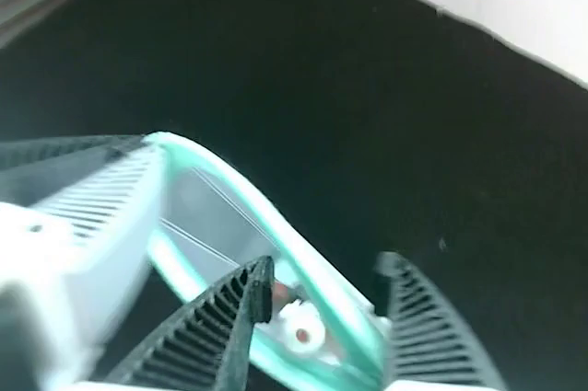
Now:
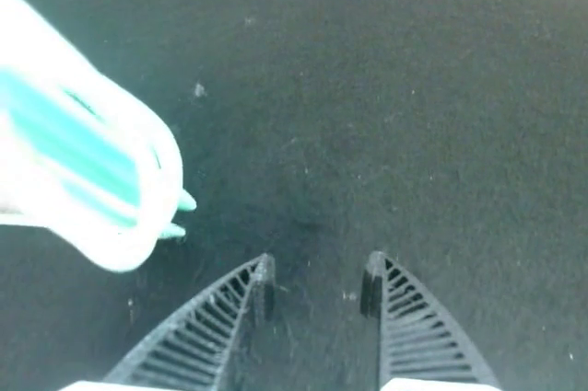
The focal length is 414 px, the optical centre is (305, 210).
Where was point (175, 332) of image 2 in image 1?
on the gripper
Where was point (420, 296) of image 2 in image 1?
on the gripper
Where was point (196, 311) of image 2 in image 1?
on the gripper
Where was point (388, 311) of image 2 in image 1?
on the gripper
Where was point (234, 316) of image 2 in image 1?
on the gripper
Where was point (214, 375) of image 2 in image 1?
on the gripper
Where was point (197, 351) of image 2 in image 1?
on the gripper
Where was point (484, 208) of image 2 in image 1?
out of view
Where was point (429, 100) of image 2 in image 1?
out of view
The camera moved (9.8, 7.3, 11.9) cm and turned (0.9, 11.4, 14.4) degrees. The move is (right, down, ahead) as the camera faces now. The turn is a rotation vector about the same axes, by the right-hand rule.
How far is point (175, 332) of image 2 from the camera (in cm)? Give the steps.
Match in image 1: it moves with the camera, so can't triangulate
Depth ≈ 9.9 cm
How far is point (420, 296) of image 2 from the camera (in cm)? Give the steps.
Match in image 1: it moves with the camera, so can't triangulate
Depth ≈ 11.2 cm
